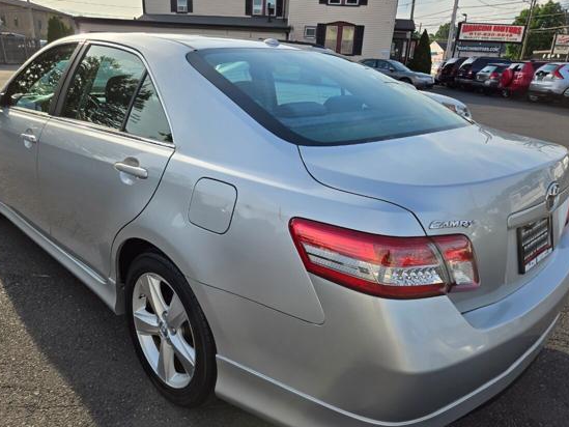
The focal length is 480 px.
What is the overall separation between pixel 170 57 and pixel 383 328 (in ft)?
5.16

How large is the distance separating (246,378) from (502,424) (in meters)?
1.26

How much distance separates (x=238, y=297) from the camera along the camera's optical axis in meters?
1.65

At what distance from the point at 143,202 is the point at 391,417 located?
128 cm

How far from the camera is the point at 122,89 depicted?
2.42 m

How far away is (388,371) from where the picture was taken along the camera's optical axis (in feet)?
4.56

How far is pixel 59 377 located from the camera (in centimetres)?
236

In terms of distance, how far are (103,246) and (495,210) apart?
1803mm

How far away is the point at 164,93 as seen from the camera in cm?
211

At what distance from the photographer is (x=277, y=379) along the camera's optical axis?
164 centimetres

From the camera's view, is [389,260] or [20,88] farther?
[20,88]

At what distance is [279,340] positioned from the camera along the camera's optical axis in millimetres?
1587

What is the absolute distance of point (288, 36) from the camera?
95.7 ft

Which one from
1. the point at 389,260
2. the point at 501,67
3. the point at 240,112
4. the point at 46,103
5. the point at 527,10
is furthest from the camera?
the point at 527,10

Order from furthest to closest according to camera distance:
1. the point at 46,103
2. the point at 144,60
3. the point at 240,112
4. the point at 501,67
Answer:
the point at 501,67 → the point at 46,103 → the point at 144,60 → the point at 240,112

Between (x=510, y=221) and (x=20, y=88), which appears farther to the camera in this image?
(x=20, y=88)

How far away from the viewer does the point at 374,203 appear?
144 centimetres

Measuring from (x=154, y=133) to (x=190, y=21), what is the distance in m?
32.2

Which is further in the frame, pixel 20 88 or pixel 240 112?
pixel 20 88

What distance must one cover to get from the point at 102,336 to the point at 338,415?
1698 millimetres

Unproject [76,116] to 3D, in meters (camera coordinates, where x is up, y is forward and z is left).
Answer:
(0.55, 2.66, 1.18)

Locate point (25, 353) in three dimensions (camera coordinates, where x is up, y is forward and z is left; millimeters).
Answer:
(-749, 2513, 1383)

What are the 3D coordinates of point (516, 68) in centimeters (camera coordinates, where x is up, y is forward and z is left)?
(646, 2151, -1037)
